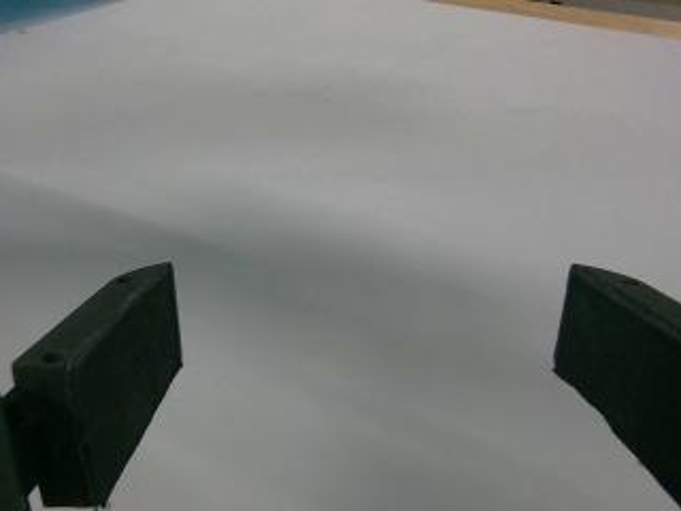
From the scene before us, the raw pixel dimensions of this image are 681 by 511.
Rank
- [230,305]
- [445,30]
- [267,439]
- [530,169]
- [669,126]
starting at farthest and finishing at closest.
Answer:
1. [445,30]
2. [669,126]
3. [530,169]
4. [230,305]
5. [267,439]

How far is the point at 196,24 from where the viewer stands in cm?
36.4

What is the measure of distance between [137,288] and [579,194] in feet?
0.710

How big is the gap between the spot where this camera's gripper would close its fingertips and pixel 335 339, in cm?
6.3

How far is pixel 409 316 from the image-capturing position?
17.8 centimetres

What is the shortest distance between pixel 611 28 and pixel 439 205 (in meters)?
0.268

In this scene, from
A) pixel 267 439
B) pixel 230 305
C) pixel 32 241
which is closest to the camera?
pixel 267 439

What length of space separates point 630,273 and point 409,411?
0.378ft

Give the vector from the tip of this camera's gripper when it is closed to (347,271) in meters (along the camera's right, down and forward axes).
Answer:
(-0.003, 0.000, 0.080)

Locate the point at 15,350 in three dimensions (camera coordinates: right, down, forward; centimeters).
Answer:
(-11.9, 3.5, 16.5)

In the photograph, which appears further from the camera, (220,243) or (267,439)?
(220,243)

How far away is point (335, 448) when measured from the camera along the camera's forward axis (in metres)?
0.144

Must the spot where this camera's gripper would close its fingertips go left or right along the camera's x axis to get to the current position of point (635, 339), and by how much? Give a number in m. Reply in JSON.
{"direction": "right", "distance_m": 0.045}

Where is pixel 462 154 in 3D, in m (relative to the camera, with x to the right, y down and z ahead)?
(0.065, -0.054, 0.250)

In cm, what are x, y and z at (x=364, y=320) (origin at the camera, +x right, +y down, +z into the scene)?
(0.9, 2.5, 17.7)

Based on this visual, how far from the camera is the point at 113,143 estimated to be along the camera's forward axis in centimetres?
25.2

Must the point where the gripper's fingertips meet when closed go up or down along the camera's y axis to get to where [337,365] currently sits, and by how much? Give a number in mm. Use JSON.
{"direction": "down", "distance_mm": 32}

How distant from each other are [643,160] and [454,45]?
15.8cm

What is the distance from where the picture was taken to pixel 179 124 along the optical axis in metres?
0.265

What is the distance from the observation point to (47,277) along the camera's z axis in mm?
188

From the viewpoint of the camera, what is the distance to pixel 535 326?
0.578 feet

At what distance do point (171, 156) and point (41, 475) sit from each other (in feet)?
0.681

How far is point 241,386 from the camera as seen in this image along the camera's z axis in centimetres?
15.7

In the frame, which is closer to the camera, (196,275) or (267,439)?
(267,439)

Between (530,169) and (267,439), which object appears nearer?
(267,439)

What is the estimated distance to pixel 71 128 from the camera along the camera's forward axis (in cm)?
26.2
